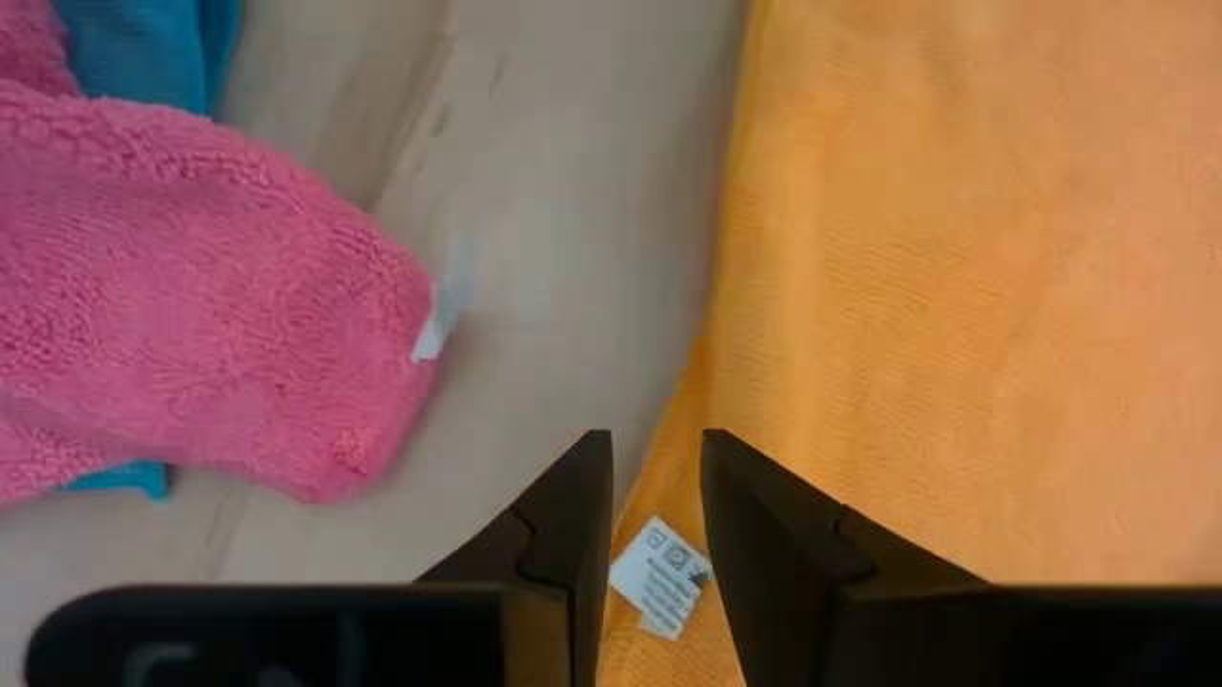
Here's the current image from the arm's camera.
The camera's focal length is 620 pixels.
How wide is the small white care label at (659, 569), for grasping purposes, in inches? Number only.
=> 0.9
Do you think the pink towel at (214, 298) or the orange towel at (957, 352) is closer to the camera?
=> pink towel
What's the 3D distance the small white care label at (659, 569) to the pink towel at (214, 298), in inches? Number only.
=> 4.9
